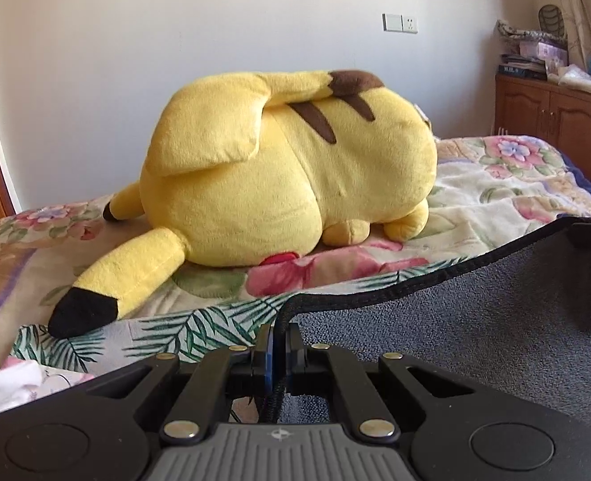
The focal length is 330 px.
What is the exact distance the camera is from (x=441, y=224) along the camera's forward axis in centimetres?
43.6

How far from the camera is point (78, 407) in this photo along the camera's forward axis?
0.186ft

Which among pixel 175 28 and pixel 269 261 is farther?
pixel 175 28

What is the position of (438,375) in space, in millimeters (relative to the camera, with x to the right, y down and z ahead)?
(40, 37, 81)

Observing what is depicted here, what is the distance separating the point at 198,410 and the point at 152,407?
0.015 m

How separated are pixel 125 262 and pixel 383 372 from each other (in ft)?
0.889

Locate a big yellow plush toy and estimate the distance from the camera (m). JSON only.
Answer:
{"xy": [279, 187], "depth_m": 0.341}

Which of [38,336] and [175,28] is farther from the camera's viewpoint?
[175,28]

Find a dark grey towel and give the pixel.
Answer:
(479,325)

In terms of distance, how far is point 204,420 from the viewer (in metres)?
0.059

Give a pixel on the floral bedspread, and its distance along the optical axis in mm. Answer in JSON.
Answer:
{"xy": [479, 187], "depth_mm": 544}

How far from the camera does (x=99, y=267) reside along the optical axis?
0.895 feet

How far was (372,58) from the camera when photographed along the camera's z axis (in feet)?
4.018

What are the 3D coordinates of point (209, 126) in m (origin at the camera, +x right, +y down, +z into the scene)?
(-0.081, -0.108, 0.295)

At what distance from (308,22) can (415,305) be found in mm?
1300

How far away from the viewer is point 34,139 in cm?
107.4

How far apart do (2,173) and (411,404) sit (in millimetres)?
1704

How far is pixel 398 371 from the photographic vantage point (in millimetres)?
83

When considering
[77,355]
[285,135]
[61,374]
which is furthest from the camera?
[285,135]

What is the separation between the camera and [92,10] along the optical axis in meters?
0.892

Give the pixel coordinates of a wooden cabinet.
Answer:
(568, 125)
